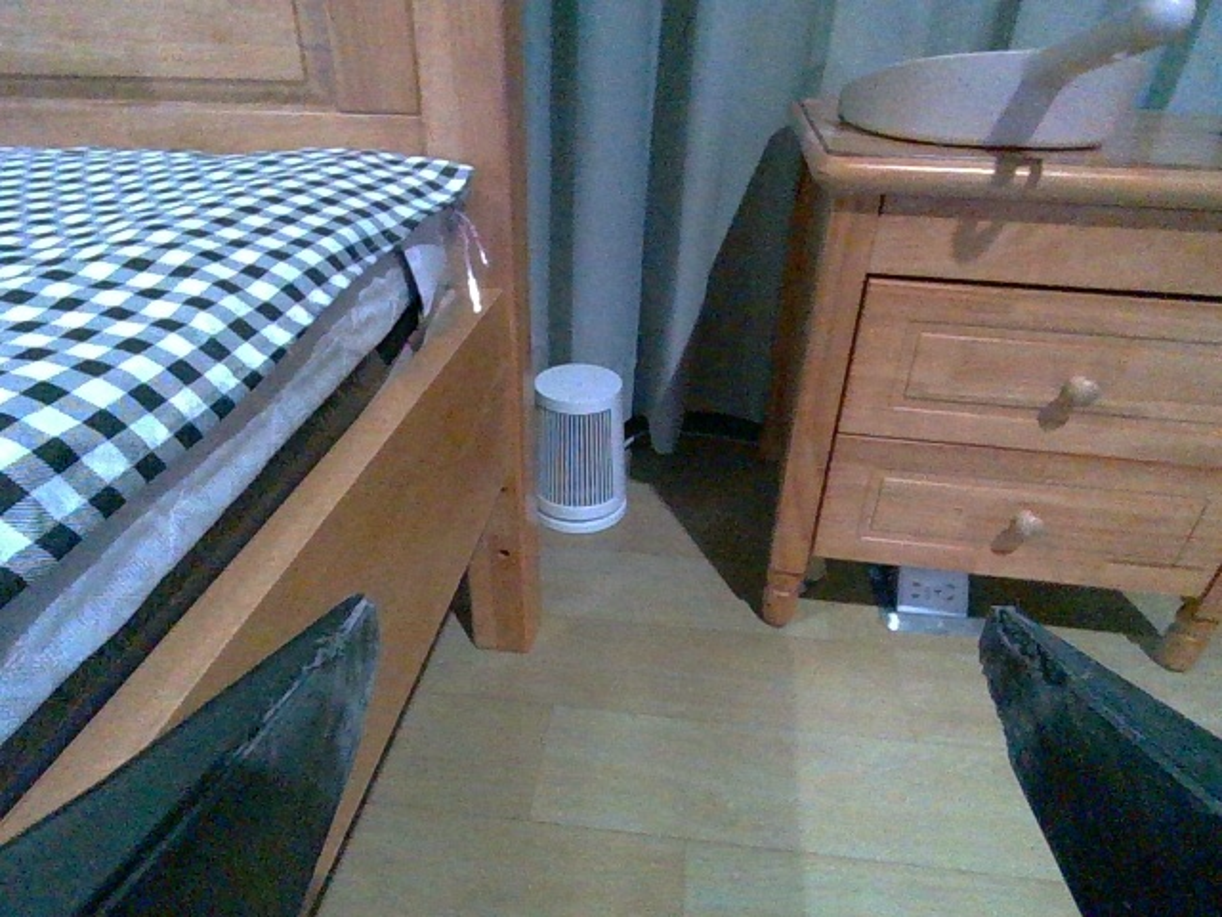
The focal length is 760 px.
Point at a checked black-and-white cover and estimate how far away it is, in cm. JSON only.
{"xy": [170, 287], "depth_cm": 29.1}
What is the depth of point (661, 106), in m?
0.904
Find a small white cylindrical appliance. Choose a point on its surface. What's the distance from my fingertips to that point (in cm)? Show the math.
Where the fingertips would meet: pixel (676, 629), depth ~ 10.2 cm
Small white cylindrical appliance: pixel (579, 446), depth ~ 93.5 cm
Forward = object depth - fingertip depth = 93.5 - 10.2 = 83.3 cm
Right of the fingertips ~ -4.6 cm
Down from the fingertips ~ -4.9 cm
Straight-line distance = sqrt(forward**2 + right**2 + down**2) = sqrt(83.3**2 + (-4.6)**2 + (-4.9)**2) = 83.6 cm
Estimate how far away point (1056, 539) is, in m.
0.732
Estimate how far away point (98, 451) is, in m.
0.231
